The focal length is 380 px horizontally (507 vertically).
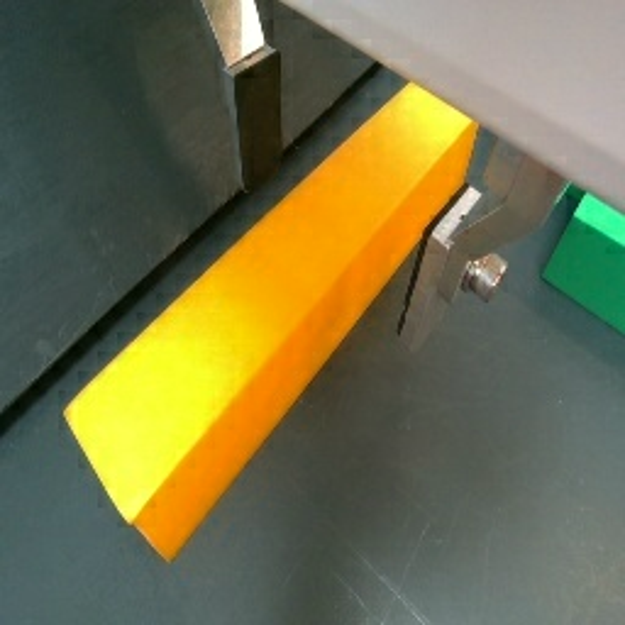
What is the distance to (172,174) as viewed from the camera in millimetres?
183

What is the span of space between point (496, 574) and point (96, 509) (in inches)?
5.51

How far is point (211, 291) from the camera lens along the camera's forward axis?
0.135 m

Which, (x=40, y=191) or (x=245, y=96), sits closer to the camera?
(x=245, y=96)

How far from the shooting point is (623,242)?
5.97 inches

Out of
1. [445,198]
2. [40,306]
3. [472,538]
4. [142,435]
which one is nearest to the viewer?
[142,435]

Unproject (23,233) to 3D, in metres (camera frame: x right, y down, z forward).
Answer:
(-0.111, -0.024, 0.150)

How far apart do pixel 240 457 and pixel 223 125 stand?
129 millimetres

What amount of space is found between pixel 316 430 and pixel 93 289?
0.105 meters

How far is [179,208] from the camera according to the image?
18.5 centimetres

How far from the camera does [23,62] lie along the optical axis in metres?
0.150

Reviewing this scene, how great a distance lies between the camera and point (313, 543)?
131 millimetres

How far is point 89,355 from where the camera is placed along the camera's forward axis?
167 mm

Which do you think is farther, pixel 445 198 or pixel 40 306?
pixel 445 198

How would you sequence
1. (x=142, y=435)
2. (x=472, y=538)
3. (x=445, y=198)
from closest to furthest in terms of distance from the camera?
(x=142, y=435), (x=472, y=538), (x=445, y=198)

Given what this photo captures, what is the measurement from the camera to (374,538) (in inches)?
5.16

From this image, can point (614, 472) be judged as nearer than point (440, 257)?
No

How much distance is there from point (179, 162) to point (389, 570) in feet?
0.525

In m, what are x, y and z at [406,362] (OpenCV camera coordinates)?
(0.043, 0.015, 0.163)

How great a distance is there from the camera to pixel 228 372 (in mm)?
120

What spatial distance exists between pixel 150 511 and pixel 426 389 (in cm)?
10.8

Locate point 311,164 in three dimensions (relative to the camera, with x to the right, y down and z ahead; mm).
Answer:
(4, -67, 226)

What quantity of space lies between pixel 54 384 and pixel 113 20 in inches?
4.83
